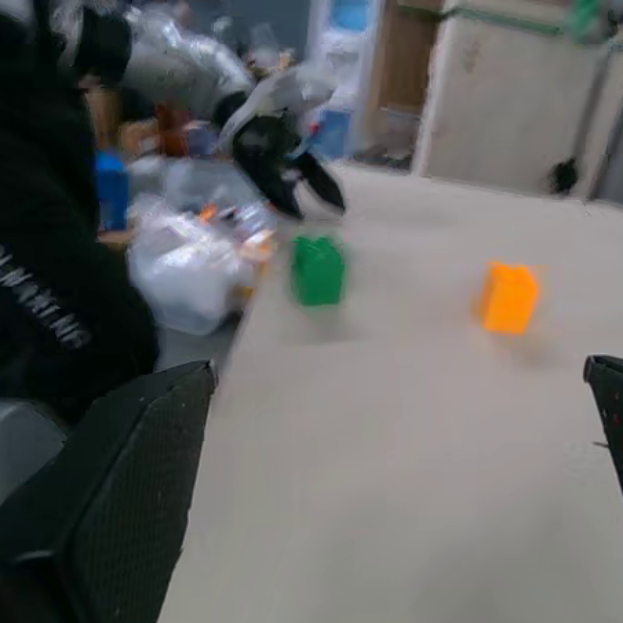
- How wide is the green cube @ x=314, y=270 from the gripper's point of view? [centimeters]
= 4.0
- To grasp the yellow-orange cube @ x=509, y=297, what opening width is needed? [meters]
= 0.040
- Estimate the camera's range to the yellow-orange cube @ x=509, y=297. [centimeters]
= 37.3
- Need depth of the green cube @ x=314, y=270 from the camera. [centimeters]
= 36.3
